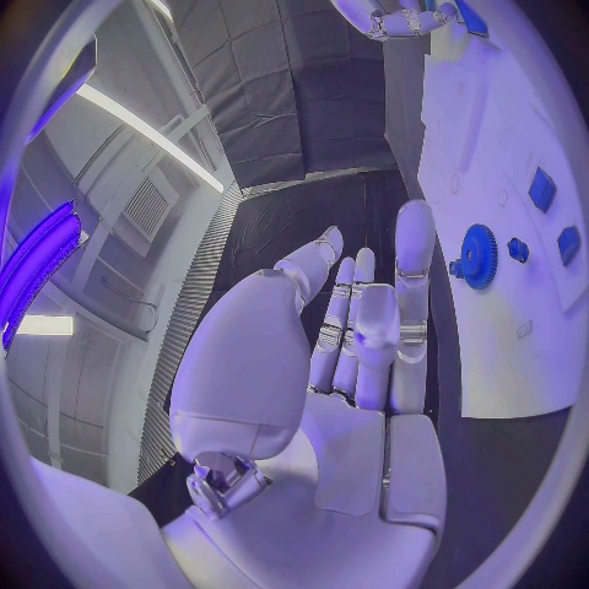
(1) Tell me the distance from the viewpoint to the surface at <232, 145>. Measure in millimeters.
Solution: ~1145 millimeters.
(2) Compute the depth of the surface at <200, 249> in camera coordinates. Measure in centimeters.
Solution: ~145.5 centimeters.
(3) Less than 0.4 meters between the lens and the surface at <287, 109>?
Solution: No.
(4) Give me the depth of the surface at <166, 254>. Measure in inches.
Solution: ~65.2 inches.
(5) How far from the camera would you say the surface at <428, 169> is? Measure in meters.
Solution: ~0.222 meters.
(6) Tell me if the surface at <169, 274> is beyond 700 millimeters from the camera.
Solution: Yes.
